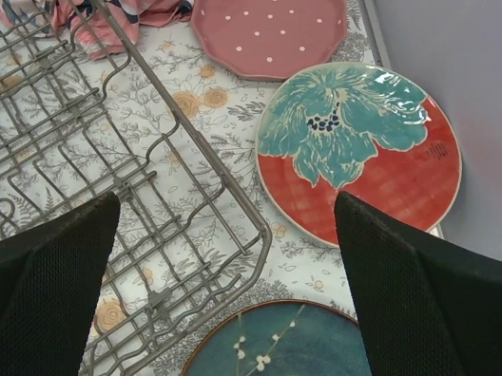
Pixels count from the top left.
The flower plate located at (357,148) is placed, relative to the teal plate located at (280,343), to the right in this shot.
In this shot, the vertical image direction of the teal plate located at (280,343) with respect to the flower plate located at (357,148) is down.
